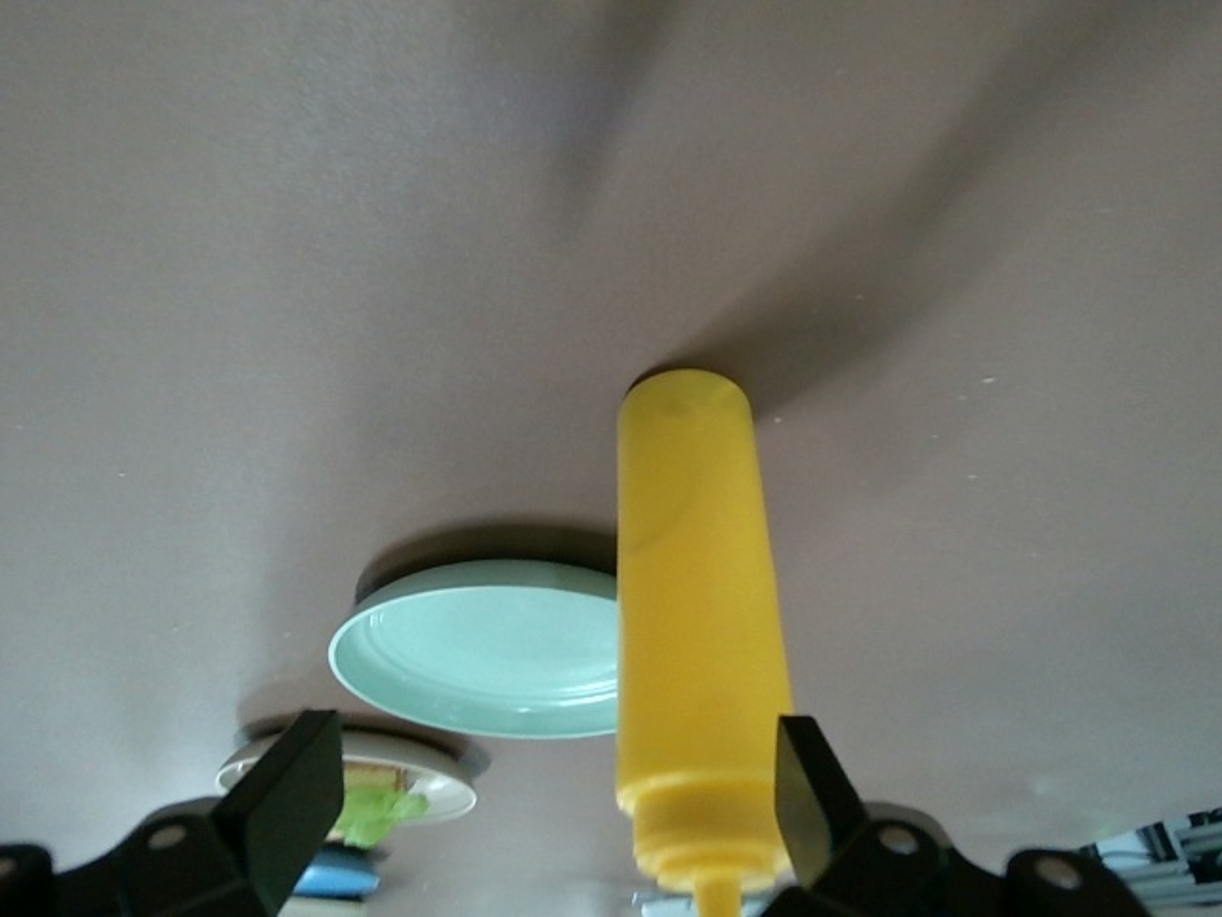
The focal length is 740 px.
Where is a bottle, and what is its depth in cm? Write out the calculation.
Position in the image: (701, 648)
Opposite edges: (621, 642), (781, 642)
Size in pixels = 781 - 621 = 160 px
Actual size ≈ 4.3 cm
Distance from the camera = focal length · actual size / size in pixels = 740 · 4.3 / 160 = 19.9 cm
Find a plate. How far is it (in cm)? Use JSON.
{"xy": [482, 648], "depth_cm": 41.0}
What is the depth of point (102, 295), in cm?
22.8
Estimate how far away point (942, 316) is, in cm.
23.2
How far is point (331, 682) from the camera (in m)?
0.469
